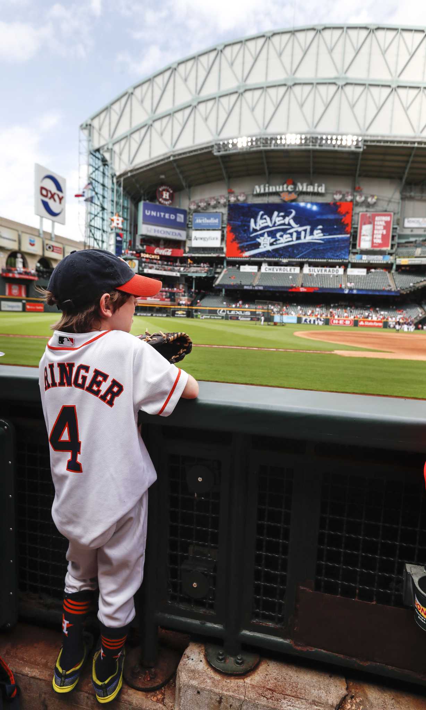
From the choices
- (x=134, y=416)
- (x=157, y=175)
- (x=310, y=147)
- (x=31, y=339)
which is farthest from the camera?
(x=157, y=175)

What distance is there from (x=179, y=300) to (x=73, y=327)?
3628 cm

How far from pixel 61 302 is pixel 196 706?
67.6 inches

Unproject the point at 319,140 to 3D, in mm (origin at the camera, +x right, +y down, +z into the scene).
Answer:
(11001, -22091, 37438)

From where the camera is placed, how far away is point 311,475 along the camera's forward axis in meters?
1.42

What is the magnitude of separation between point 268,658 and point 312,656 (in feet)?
0.72

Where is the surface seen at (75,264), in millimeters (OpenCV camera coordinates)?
(-537, -353, 1418)

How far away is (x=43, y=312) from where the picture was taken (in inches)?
998

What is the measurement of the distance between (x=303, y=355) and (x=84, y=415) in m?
5.25

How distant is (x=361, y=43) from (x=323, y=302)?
27.5 m

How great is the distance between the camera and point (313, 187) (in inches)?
1656

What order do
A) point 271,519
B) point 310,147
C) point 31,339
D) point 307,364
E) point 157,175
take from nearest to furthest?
point 271,519 < point 307,364 < point 31,339 < point 310,147 < point 157,175

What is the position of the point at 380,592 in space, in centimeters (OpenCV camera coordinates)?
(68, 97, 148)

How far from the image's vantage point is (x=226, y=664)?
1.55 meters

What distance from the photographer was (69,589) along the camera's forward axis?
5.16 feet

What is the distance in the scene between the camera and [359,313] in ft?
117

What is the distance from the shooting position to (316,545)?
147 centimetres

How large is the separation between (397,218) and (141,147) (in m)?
31.6

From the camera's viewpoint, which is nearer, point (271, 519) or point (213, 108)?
point (271, 519)

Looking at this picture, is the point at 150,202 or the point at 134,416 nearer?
the point at 134,416

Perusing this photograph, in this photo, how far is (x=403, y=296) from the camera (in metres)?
38.5

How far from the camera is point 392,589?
4.80 ft

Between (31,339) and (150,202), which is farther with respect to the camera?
(150,202)
